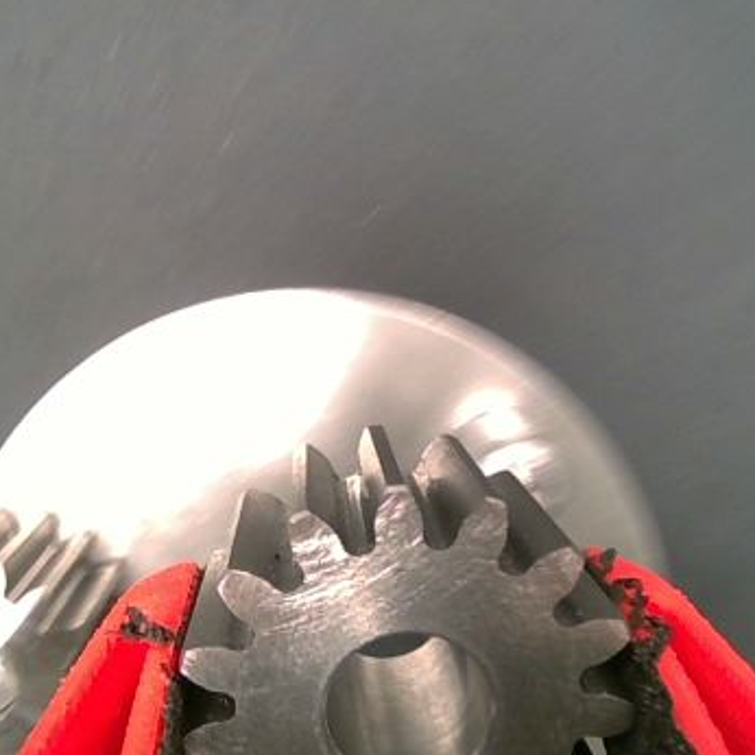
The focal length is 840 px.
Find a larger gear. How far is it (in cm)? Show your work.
Pixel: (393, 751)
Edges: (184, 662), (605, 662)
Apparent size = 605 - 184 = 421 px
Actual size ≈ 3.8 cm
Distance = focal length · actual size / apparent size = 840 · 3.8 / 421 = 7.6 cm
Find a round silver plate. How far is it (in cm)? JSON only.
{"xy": [142, 448], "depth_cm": 14.7}
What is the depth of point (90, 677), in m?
0.07
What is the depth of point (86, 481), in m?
0.15
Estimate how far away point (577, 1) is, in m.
0.14
